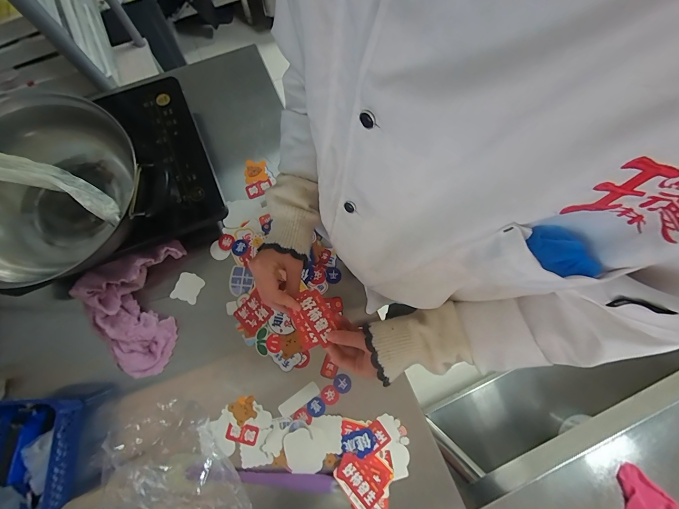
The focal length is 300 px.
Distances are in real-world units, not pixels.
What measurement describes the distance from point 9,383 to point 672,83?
2.635ft

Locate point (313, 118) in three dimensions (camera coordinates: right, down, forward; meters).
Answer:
(-0.024, -0.129, 0.286)

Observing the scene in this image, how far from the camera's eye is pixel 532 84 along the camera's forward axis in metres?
0.156

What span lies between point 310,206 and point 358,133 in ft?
0.506

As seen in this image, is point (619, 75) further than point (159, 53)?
No

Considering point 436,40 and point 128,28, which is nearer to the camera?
point 436,40

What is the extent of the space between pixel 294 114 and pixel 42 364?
618mm

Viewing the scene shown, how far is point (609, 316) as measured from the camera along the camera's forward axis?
0.279 m

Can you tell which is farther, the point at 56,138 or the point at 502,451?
the point at 502,451

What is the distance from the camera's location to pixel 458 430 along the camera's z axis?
1117 mm

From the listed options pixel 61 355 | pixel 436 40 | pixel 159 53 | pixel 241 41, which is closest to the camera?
pixel 436 40

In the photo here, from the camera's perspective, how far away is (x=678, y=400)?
520mm

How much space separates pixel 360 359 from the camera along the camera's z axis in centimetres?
37.9

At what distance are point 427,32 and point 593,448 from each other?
670 millimetres

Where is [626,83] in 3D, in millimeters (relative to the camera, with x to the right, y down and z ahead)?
(132, -79, 138)

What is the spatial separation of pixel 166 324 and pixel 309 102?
43.1 centimetres

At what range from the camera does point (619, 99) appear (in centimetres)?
14.3

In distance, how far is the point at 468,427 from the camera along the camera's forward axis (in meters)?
1.129

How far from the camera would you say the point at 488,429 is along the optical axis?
1.131 metres

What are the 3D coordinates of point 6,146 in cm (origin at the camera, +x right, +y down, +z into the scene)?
(-48.9, -15.9, 44.3)

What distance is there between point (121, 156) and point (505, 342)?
22.31 inches

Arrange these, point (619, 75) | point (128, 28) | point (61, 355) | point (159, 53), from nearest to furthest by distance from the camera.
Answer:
point (619, 75) < point (61, 355) < point (128, 28) < point (159, 53)

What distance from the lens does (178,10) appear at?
146.5 centimetres
